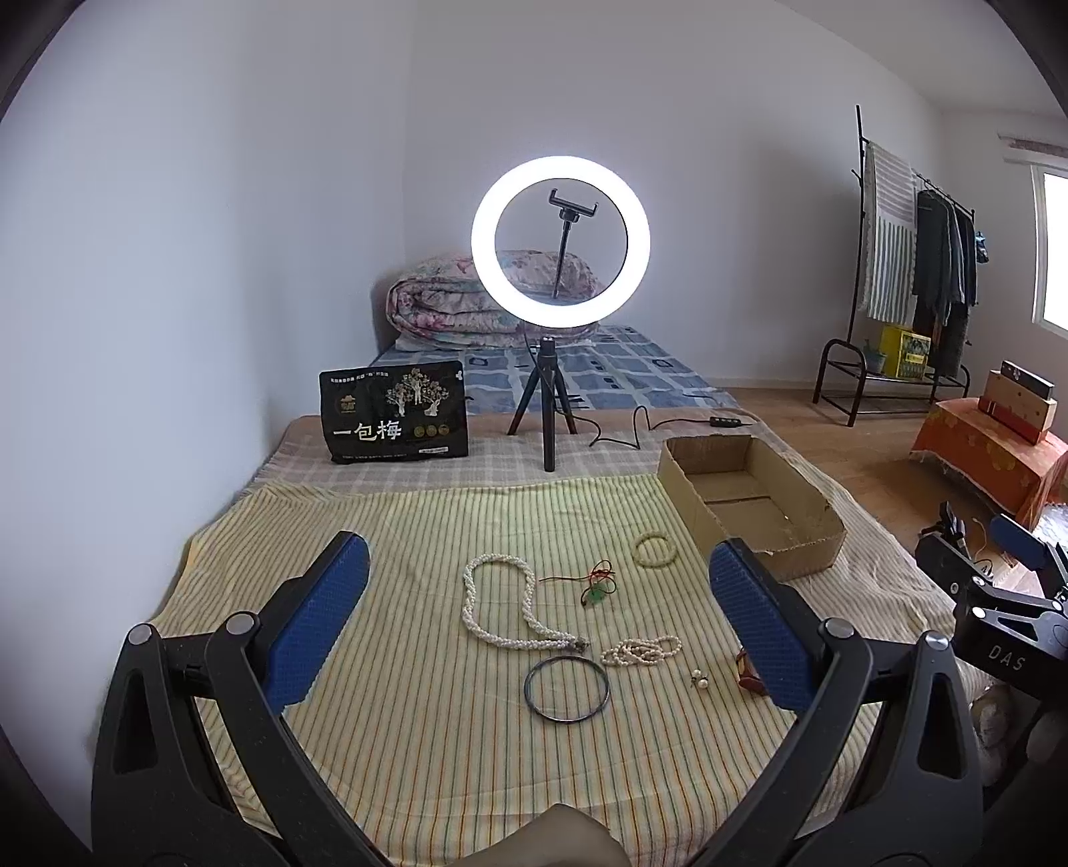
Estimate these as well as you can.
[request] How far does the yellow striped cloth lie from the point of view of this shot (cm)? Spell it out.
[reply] twenty-four centimetres
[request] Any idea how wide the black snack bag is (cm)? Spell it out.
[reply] fifteen centimetres
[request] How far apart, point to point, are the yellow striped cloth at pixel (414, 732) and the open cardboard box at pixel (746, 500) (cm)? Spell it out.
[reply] fifty centimetres
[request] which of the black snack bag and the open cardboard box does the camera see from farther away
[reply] the black snack bag
